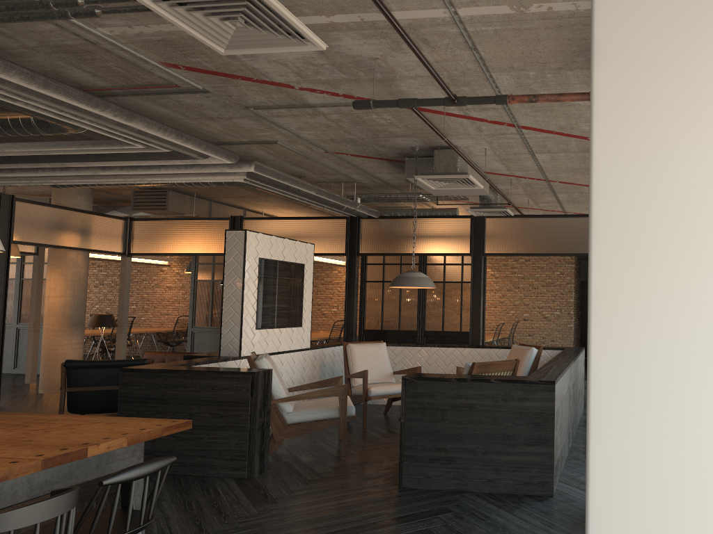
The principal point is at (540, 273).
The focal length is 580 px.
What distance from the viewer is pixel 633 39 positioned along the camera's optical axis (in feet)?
2.78

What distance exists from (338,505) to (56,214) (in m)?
7.46

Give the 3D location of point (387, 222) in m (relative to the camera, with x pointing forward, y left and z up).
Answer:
(8.89, 2.35, 0.78)

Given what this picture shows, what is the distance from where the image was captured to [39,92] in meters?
3.72

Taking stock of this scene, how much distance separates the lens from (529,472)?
4.19m

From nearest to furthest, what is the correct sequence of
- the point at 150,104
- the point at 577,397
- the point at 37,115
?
1. the point at 37,115
2. the point at 150,104
3. the point at 577,397

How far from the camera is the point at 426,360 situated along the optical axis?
7902 mm

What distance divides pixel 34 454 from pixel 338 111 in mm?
3739

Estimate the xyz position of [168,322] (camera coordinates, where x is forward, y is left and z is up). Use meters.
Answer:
(14.53, 9.33, -1.26)

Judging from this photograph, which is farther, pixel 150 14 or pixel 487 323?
pixel 487 323

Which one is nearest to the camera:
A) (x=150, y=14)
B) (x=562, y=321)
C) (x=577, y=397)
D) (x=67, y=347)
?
(x=150, y=14)

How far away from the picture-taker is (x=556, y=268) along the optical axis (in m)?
13.3

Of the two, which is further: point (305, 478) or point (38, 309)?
point (38, 309)

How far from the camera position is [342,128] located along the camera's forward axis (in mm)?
5714

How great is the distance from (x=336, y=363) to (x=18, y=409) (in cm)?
383

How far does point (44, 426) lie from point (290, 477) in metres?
2.14

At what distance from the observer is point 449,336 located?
31.9 ft

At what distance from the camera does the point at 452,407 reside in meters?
4.30

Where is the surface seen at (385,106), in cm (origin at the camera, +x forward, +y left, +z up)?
(405, 109, 116)

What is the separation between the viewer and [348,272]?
29.3 ft

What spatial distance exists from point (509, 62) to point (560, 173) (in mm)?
3427

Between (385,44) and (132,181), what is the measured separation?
455cm

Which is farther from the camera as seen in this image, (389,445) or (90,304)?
(90,304)
